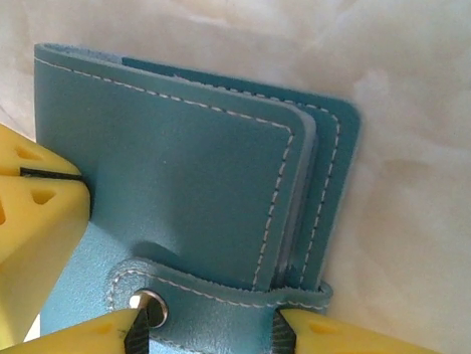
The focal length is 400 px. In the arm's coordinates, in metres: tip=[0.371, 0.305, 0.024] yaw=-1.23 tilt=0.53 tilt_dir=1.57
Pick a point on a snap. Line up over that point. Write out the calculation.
Snap: pixel (151, 303)
Spot straight below the gripper: (211, 326)
Gap right in the picture ≈ -0.014 m
Gap up in the picture ≈ 0.005 m
Picture right, in the arm's axes = (cos(yaw), sin(yaw)) = (cos(-1.23), sin(-1.23)) = (0.334, -0.942)
Picture up, in the arm's axes = (-sin(yaw), cos(yaw)) = (0.942, 0.334)
Move = gap right × picture right + gap up × picture up = -0.014 × (0.334, -0.942) + 0.005 × (0.942, 0.334) = (0.000, 0.015) m
Goal = tip + move = (0.371, 0.305) + (0.000, 0.015) = (0.371, 0.320) m
Distance to move = √(0.000² + 0.015²) = 0.015 m
Already lined up (within 0.02 m)? 0.015 < 0.02, so yes
